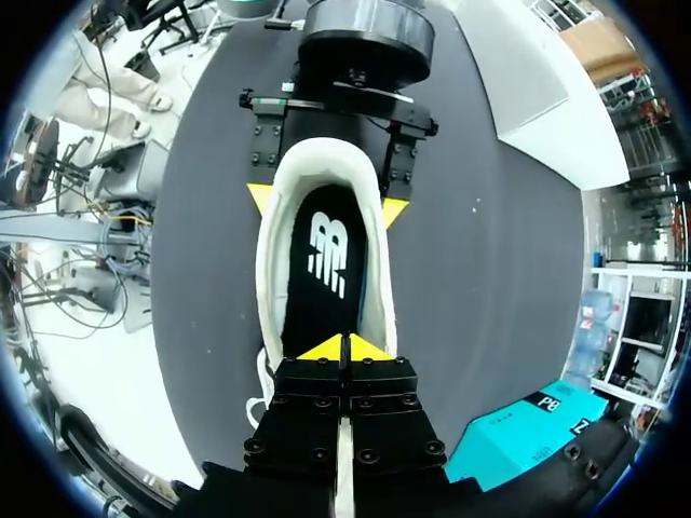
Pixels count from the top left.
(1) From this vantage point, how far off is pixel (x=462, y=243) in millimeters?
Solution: 223 millimeters
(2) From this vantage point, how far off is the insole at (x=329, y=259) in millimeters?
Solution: 166 millimeters
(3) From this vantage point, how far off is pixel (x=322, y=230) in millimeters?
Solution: 165 millimeters
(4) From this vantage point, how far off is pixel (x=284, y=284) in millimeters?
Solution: 165 millimeters
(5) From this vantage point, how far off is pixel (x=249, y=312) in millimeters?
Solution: 193 millimeters
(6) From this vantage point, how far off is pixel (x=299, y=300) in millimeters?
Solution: 169 millimeters
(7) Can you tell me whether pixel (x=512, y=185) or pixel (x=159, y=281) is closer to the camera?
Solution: pixel (x=159, y=281)
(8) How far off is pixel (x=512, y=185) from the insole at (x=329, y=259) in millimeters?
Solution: 264 millimeters
